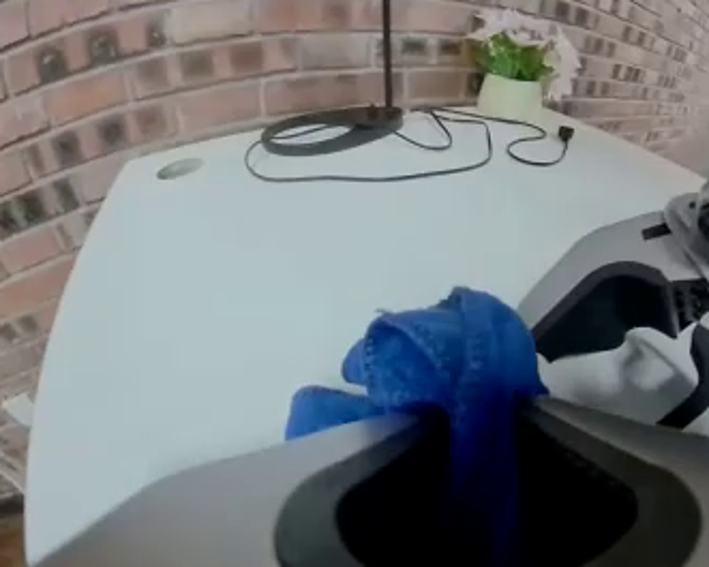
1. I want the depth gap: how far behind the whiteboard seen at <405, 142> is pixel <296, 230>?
This image doesn't seem to have a whiteboard in it.
